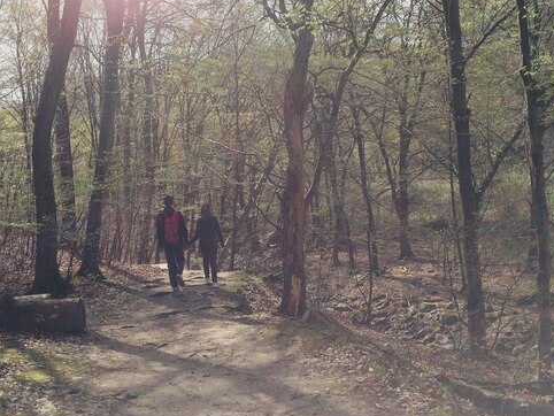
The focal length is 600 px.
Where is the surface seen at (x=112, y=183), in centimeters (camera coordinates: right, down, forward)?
(-366, -55, 1334)

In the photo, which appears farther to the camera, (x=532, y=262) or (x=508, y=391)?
(x=532, y=262)

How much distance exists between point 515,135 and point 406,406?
825cm

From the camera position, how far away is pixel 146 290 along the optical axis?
13.9m

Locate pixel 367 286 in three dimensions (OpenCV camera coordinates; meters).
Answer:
(2.93, 2.55, 19.73)

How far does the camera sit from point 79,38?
25.1 m

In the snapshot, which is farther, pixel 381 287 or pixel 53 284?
pixel 381 287

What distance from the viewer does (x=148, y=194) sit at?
2067cm

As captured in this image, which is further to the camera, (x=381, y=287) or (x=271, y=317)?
(x=381, y=287)

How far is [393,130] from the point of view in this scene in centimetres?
1779

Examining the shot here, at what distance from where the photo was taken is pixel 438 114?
1411 cm

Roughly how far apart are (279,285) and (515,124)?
919 cm

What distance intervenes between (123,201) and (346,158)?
729 centimetres

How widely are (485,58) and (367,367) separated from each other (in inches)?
315

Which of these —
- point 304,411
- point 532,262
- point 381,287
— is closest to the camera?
point 304,411

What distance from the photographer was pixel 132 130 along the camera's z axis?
69.0 ft

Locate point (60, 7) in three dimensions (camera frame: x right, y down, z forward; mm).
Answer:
(-6053, -5604, 16685)

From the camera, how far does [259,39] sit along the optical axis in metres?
17.8

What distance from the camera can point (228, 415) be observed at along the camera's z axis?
6.42 metres

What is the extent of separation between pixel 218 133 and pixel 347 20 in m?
8.82

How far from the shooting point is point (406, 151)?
56.5ft

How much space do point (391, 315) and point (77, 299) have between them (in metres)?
10.5

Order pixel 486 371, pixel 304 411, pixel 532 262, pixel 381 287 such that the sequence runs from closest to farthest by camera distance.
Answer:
pixel 304 411, pixel 486 371, pixel 532 262, pixel 381 287
